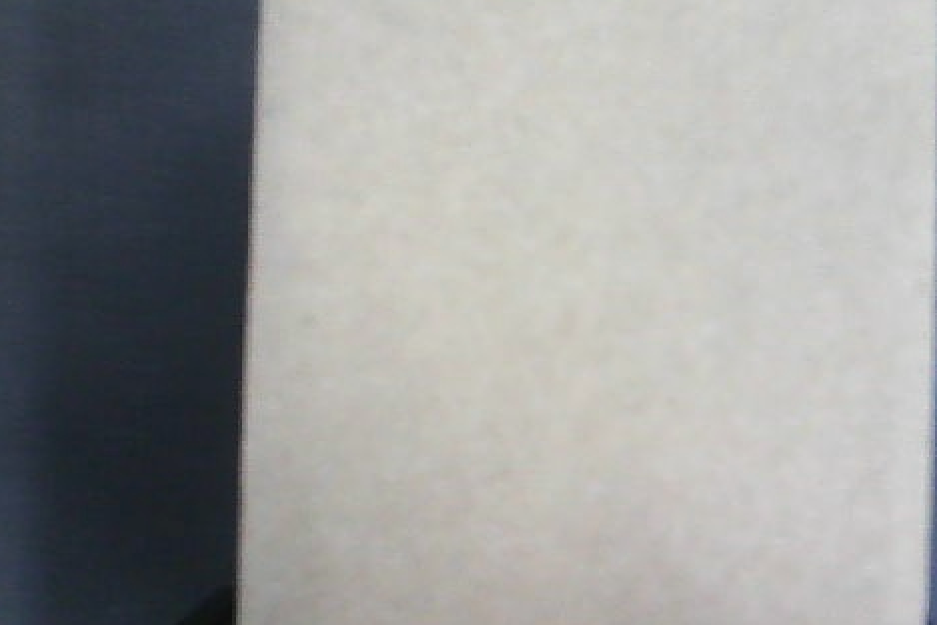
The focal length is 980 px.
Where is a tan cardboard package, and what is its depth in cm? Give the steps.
Pixel: (588, 454)
Endpoints: (247, 396), (930, 415)
Size in the image = √((930 − 247)² + (415 − 396)²) = 683 px
Real size ≈ 5.5 cm
Depth = focal length × real size ÷ size in the image = 980 × 5.5 ÷ 683 = 7.9 cm
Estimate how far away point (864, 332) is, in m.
0.079
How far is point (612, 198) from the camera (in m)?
0.077
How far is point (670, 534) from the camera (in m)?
0.075
